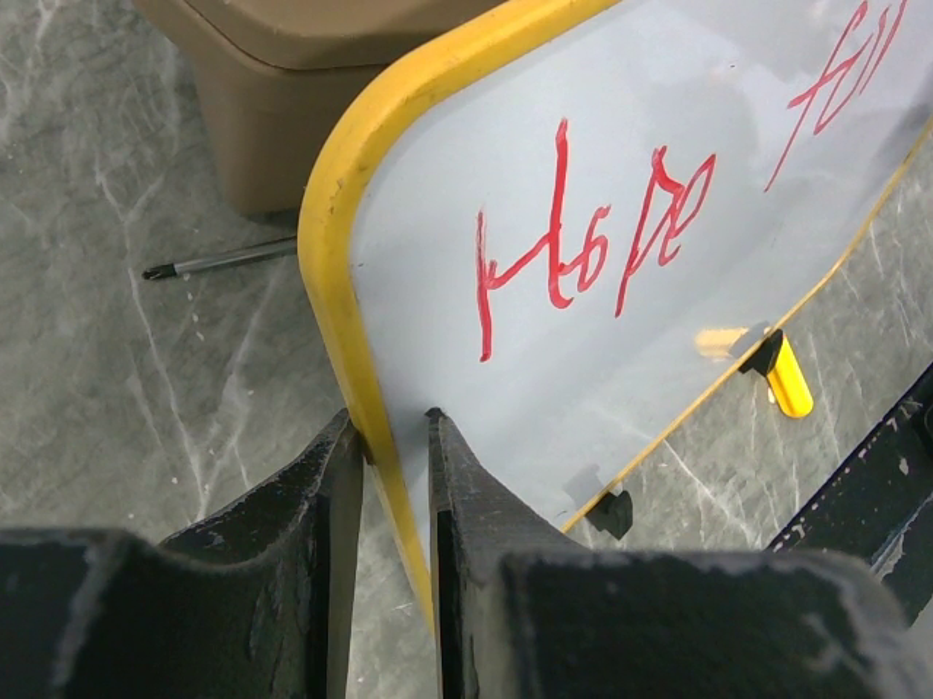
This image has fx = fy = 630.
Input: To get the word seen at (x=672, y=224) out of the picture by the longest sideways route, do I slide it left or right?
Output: left
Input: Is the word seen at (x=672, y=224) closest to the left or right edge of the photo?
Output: right
